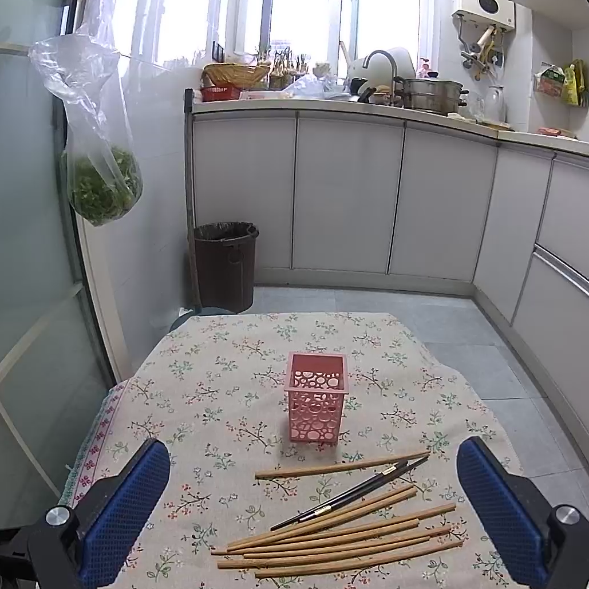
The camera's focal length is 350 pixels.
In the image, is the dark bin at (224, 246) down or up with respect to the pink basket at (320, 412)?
up
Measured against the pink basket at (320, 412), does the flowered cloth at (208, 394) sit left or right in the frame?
left
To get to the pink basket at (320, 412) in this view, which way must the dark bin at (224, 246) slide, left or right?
right
